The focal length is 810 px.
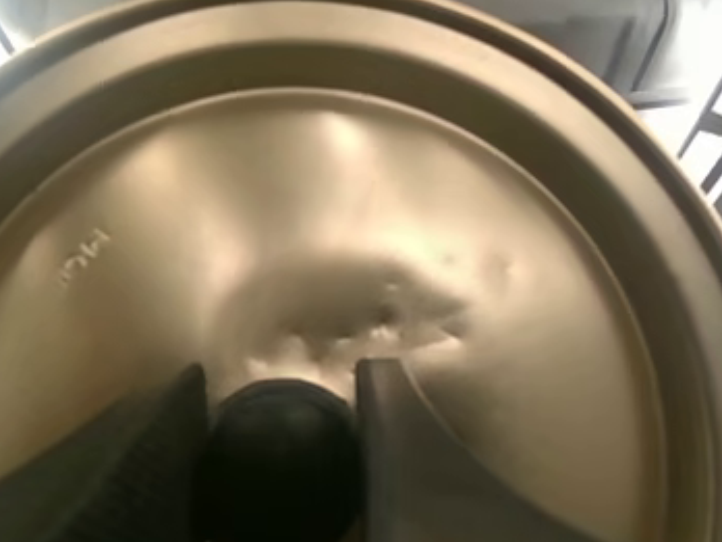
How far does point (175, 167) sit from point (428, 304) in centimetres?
5.4

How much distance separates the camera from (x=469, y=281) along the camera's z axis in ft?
0.493

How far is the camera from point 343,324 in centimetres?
14.8

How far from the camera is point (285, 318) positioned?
0.486 ft

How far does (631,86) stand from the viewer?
2018 mm

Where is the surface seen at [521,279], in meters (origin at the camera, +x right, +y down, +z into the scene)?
(0.030, 0.001, 0.151)

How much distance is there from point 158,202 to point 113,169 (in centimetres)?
1.1

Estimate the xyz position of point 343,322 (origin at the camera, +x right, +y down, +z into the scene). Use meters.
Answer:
(-0.003, 0.009, 0.149)

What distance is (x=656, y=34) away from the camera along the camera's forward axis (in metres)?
1.853

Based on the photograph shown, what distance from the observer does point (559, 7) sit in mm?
1774

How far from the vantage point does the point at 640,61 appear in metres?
1.935

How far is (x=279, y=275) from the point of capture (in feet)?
0.490

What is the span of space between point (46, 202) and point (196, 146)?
30 millimetres

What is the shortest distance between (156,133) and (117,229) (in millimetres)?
19
